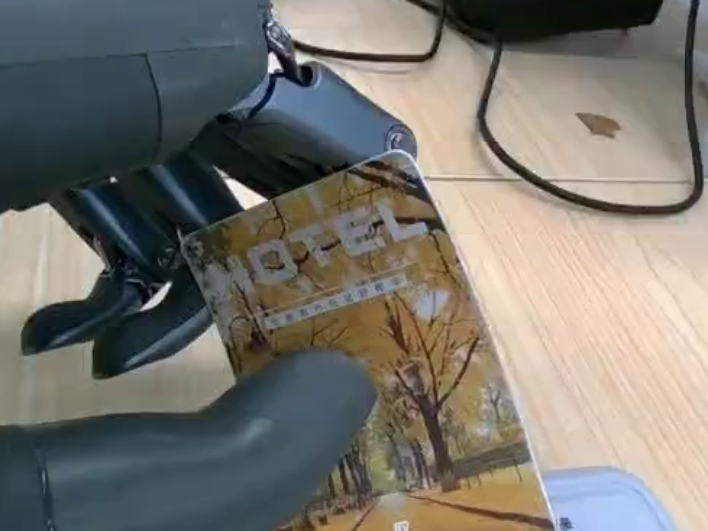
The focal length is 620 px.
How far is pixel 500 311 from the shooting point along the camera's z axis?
0.234 m

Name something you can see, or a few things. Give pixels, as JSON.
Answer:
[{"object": "card", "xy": [433, 418]}]

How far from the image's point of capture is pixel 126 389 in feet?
0.632

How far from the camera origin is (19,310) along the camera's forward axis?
0.208 metres

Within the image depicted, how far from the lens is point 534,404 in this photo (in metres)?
0.204

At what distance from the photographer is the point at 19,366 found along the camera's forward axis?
192 mm

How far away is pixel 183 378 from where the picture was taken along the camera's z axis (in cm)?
19.9

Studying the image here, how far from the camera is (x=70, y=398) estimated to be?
0.615 ft
